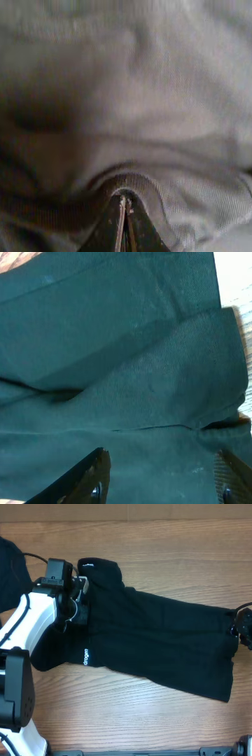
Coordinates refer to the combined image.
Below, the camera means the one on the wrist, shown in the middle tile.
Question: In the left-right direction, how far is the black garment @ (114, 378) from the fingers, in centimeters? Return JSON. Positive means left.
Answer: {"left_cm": 4.1}

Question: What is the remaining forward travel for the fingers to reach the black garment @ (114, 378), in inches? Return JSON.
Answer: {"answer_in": 4.2}

